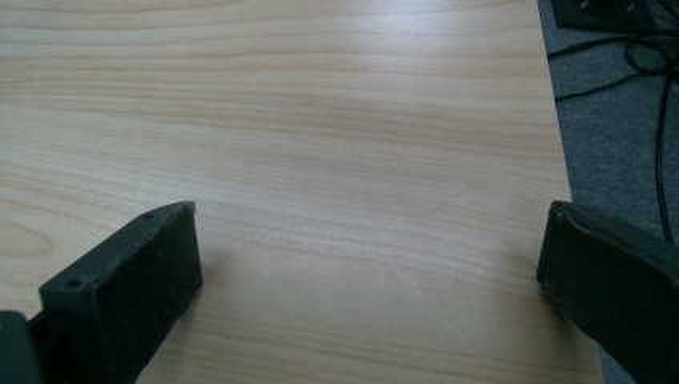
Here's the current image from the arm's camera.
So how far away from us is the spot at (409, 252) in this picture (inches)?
4.0 inches

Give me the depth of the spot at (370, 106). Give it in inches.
5.0 inches

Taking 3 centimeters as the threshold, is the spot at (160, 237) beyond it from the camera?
Yes

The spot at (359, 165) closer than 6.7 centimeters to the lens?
No

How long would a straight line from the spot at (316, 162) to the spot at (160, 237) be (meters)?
0.058 meters

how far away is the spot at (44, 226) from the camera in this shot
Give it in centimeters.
10.8 centimeters

